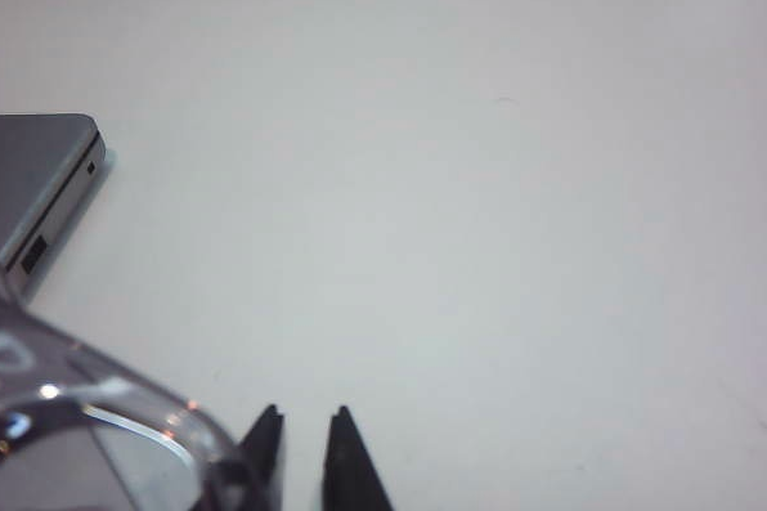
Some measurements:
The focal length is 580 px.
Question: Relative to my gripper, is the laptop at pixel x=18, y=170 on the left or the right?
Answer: Pretty sure it's left.

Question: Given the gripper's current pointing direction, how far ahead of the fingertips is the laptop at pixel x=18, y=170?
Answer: 12.2 centimetres ahead.

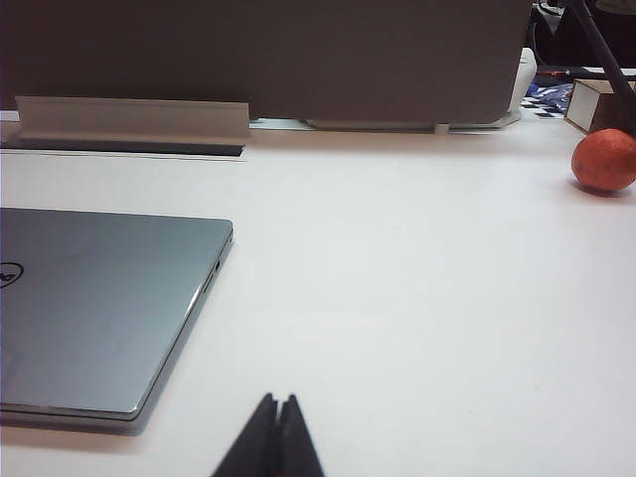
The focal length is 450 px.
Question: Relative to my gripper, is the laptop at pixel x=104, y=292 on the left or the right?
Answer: Pretty sure it's left.

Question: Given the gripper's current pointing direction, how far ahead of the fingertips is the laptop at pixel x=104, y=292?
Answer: 20.3 centimetres ahead.

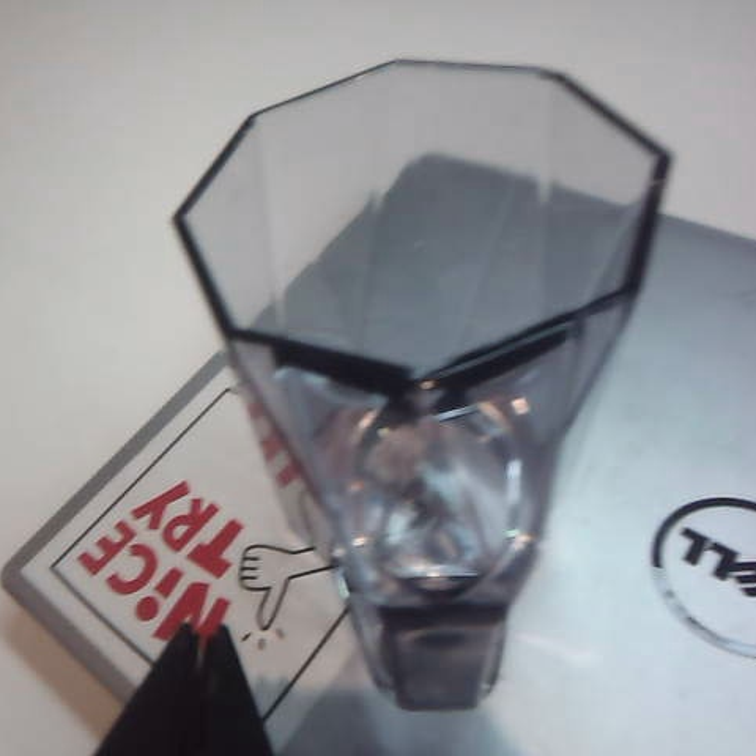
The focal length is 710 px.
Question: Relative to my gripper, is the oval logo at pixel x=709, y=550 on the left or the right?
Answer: Pretty sure it's right.

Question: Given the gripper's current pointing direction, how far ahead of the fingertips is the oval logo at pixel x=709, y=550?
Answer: 6.9 centimetres ahead.

